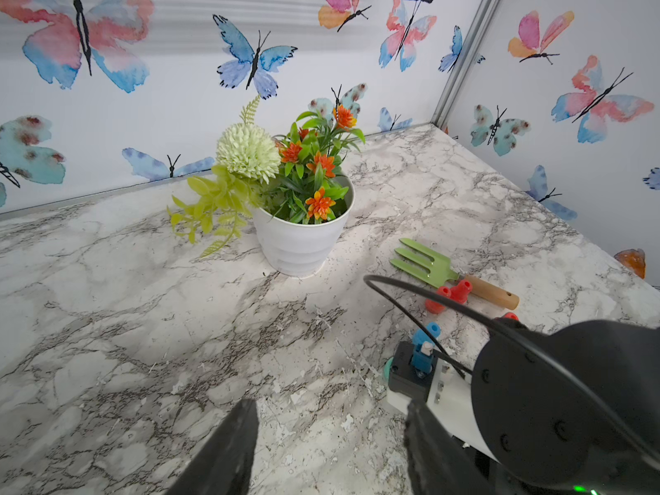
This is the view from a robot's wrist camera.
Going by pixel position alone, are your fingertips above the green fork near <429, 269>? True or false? False.
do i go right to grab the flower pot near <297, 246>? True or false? False.
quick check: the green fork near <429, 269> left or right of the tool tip right
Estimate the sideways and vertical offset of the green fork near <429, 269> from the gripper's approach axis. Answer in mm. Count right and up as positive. (161, -132)
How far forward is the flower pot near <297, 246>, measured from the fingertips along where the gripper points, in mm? 229
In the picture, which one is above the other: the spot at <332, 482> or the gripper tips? The gripper tips.
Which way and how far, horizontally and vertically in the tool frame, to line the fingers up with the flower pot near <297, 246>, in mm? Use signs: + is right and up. (-35, -52)
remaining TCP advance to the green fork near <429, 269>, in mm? 318
